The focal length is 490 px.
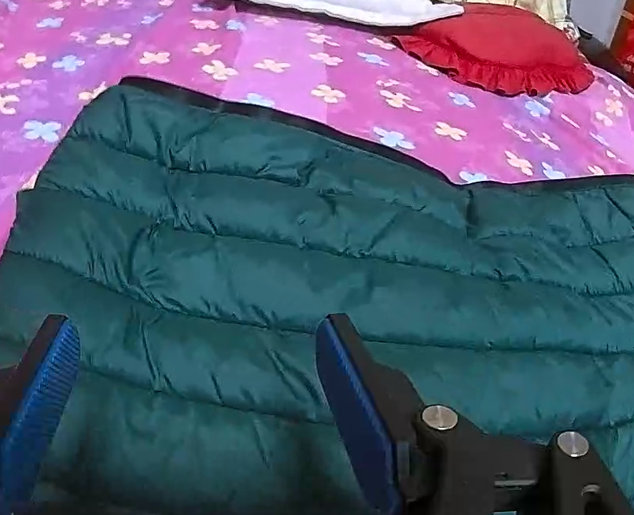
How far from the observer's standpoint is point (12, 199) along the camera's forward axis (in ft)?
1.038

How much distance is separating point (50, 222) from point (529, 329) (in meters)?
0.230

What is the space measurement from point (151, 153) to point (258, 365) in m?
0.132

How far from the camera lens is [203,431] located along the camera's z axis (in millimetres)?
162

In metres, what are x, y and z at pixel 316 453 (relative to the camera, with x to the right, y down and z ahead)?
(0.003, 0.071, 0.167)

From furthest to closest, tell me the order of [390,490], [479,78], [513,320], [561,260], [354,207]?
[479,78] > [561,260] > [354,207] > [513,320] > [390,490]

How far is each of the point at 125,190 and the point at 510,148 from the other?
481 millimetres

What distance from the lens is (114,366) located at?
0.551ft

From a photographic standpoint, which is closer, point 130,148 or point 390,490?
point 390,490

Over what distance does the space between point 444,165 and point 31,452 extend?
0.471m

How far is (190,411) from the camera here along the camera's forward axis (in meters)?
0.166

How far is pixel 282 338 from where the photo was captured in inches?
7.55

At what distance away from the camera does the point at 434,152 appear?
501 mm

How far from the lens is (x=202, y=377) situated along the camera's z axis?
0.570ft

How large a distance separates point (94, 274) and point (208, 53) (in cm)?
44.9

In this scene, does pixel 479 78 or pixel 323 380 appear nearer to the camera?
pixel 323 380

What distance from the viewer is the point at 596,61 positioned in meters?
1.129

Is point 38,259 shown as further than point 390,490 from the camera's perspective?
Yes

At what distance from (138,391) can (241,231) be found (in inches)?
3.53

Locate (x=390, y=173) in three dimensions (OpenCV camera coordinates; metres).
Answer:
(0.042, -0.046, 0.270)

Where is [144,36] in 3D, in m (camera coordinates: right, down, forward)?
(-0.220, -0.292, 0.561)

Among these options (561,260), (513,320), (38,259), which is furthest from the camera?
(561,260)

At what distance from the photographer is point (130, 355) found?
17.2 cm
